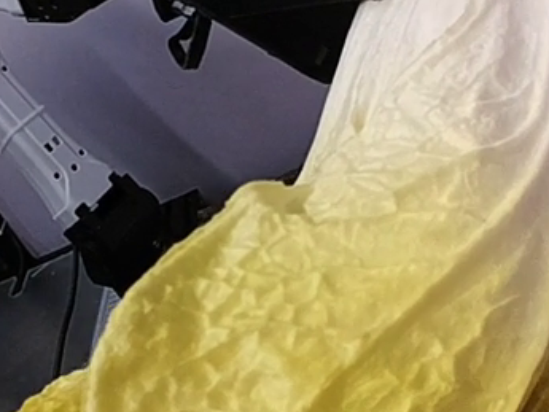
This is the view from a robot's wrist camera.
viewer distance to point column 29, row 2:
288 mm
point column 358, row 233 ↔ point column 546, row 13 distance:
60 mm
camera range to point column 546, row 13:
94 mm
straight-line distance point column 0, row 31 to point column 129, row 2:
174 mm
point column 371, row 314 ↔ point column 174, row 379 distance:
28 mm
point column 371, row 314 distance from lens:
73 mm
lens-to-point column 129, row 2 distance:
606 mm
